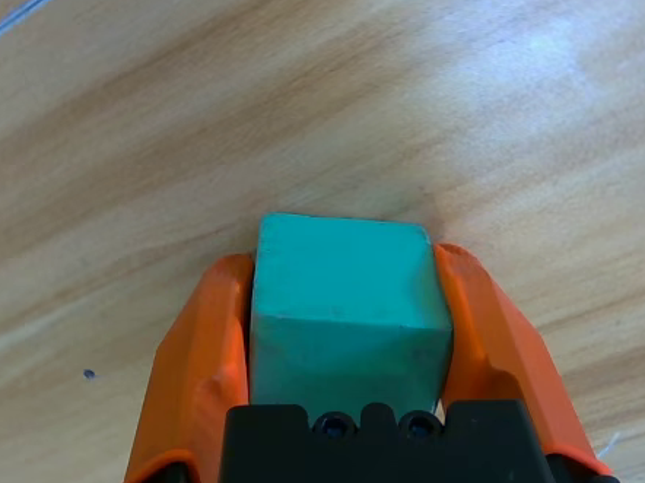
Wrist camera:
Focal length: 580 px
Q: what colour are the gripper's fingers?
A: orange
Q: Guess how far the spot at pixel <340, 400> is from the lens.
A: Approximately 12.0 centimetres.
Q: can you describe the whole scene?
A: a teal block sits between two orange gripper fingers attached to a black base at the bottom of the view. behind it is a light wood-grain surface with a shiny patch of light at the upper right. there's a small dark speck on the left and a bit of something blue in the top left corner.
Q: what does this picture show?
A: a gripper with two orange fingers is holding a teal block over a wooden surface.
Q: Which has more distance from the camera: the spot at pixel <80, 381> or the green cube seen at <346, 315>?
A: The spot at pixel <80, 381>.
